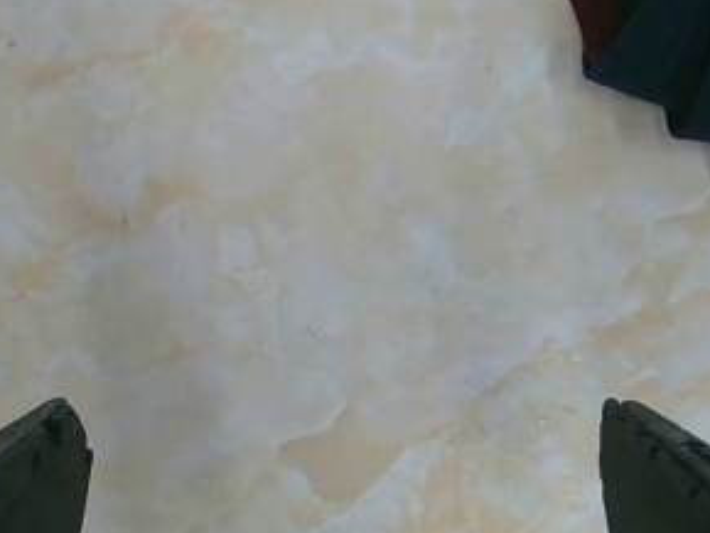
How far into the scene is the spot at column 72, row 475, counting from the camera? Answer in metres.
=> I'd estimate 0.140 metres.
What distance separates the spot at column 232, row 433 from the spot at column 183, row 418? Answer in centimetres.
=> Roughly 1.7 centimetres.
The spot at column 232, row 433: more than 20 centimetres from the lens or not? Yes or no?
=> yes
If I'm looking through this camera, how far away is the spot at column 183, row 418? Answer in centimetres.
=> Maybe 32.3 centimetres.
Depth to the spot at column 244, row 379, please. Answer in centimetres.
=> 32.4 centimetres, roughly.
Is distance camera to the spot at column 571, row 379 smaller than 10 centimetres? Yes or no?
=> no
